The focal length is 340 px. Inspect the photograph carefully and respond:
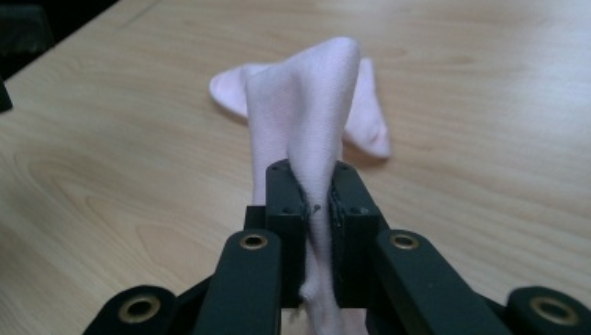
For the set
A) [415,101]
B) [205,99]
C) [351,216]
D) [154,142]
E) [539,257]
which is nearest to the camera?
[351,216]

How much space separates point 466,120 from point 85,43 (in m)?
0.440

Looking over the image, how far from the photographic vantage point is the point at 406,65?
0.272 meters

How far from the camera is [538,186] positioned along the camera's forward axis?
0.617 feet

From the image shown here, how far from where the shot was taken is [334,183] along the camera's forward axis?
0.093 metres

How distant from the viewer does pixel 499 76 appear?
0.806 feet

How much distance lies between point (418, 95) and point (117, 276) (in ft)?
0.765

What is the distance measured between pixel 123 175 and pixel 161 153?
32 millimetres

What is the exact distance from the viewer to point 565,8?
27.9 centimetres

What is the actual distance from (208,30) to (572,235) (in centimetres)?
35.8

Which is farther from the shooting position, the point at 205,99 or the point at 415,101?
the point at 205,99

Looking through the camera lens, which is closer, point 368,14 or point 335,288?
point 335,288

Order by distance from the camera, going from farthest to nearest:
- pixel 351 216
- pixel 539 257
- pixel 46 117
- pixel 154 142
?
1. pixel 46 117
2. pixel 154 142
3. pixel 539 257
4. pixel 351 216

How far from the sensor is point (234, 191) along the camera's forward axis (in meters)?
0.224

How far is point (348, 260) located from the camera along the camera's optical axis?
0.078m

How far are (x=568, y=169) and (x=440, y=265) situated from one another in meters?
0.177

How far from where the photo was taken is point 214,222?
8.33 inches

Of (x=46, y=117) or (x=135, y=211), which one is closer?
(x=135, y=211)

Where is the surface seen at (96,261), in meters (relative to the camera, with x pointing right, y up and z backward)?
(-0.126, -0.060, -0.209)

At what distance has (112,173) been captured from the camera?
0.258 m

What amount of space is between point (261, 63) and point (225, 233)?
0.172m

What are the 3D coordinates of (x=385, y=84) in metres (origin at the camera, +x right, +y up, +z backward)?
(0.068, 0.063, -0.262)

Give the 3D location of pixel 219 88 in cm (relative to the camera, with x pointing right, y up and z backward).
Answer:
(-6.4, 6.6, -28.6)
